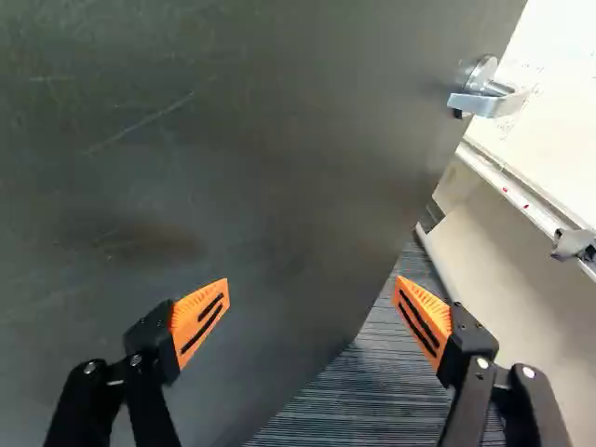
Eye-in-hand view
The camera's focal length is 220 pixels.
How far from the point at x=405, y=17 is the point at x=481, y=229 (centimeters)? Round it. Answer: 127
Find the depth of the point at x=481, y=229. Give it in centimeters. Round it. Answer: 113
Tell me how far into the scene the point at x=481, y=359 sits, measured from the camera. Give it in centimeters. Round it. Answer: 11
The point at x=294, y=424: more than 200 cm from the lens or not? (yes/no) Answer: no
